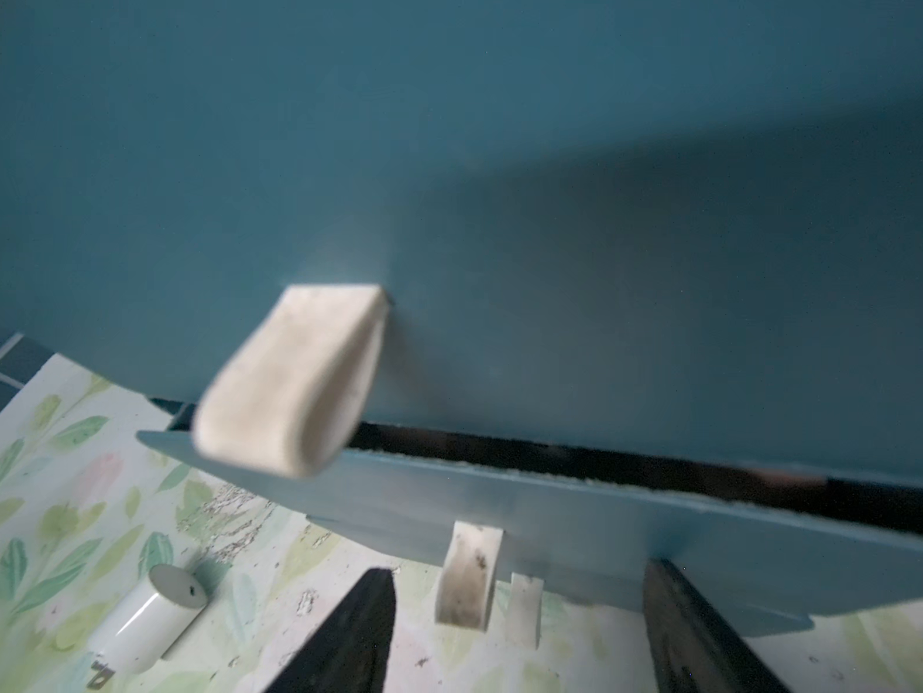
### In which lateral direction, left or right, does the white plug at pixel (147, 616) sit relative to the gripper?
left

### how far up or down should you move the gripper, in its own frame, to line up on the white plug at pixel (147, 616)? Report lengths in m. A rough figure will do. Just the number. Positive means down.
0.11

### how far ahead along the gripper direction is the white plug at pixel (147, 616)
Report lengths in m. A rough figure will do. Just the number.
0.06

